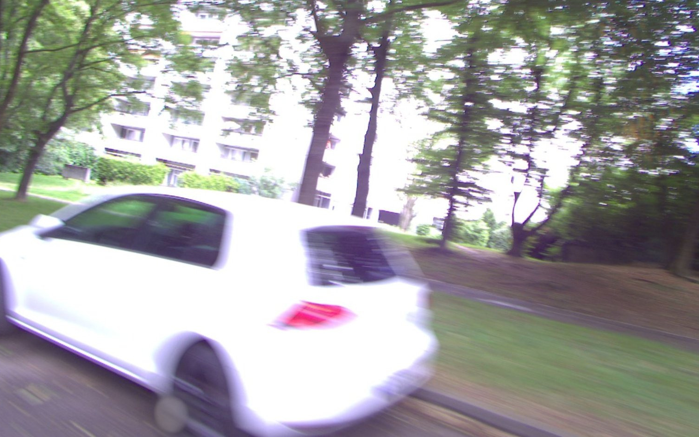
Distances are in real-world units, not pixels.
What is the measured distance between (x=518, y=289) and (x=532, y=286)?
0.58m

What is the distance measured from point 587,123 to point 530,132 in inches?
197

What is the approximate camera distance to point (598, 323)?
8.61 metres

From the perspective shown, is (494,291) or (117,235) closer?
(117,235)

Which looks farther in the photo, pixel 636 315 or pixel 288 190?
pixel 288 190

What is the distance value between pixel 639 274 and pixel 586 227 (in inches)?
189

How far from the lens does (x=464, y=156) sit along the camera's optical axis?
1659 cm

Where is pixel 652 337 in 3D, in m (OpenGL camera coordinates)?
(5.51, -2.08, -7.92)

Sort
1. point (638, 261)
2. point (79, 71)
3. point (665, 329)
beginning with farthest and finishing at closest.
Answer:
1. point (79, 71)
2. point (638, 261)
3. point (665, 329)

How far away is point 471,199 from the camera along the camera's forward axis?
15.6 meters

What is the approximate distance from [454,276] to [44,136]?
1340 centimetres

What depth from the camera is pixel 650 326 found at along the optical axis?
9.04 m

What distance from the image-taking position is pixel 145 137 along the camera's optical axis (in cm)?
4833

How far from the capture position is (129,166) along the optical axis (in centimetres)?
3923

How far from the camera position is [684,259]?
12.8m

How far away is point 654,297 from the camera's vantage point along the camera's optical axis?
10927 mm

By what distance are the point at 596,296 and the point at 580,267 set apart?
3087 millimetres

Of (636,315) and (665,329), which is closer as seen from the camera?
(665,329)

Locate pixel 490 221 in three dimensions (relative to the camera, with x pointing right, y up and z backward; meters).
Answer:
(16.21, -0.32, -51.02)

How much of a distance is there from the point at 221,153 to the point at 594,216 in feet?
128

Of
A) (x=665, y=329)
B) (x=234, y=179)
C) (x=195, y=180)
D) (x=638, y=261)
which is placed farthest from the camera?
(x=234, y=179)

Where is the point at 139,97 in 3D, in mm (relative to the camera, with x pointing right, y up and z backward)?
(-7217, 4039, -16430)

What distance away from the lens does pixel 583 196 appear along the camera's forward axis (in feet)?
53.1
